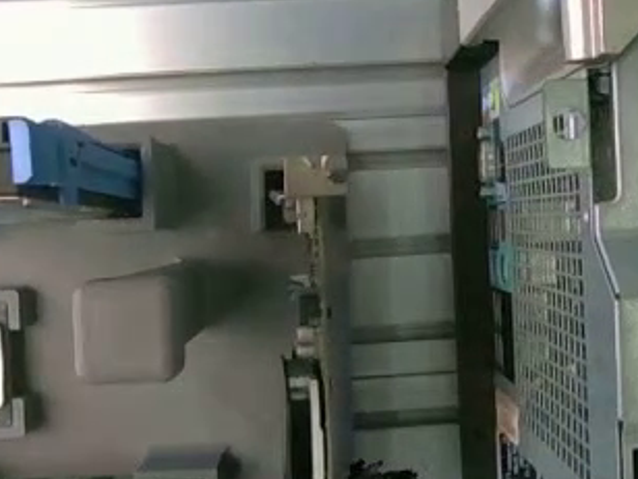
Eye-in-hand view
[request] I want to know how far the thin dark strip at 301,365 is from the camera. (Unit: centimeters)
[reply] Approx. 30.3cm
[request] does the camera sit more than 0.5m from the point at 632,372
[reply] Nope
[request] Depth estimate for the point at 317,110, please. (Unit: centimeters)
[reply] Approx. 37.4cm
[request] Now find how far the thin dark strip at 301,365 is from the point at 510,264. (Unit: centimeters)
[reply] Approx. 9.2cm
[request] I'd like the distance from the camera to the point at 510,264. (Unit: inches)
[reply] Approx. 12.6in
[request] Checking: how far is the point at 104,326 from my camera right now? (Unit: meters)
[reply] Approx. 0.229m
